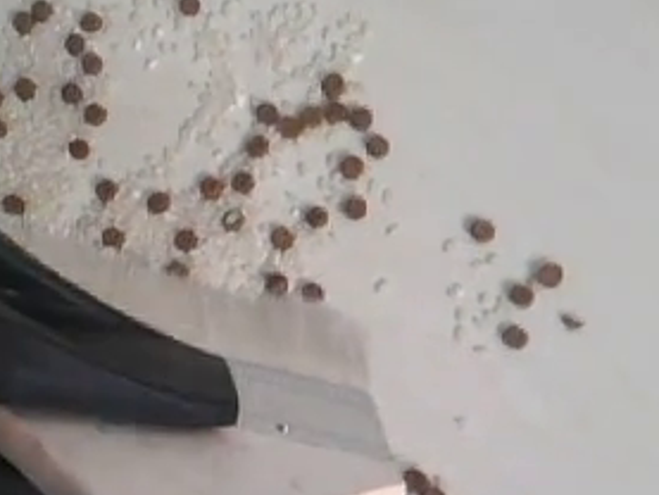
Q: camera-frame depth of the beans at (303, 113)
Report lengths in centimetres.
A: 41.2 centimetres
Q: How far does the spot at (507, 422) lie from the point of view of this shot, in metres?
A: 0.379 metres
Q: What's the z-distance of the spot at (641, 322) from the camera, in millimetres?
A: 383 millimetres
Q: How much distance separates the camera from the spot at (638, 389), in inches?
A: 14.9 inches
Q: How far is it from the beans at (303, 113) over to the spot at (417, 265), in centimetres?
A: 6.7 centimetres
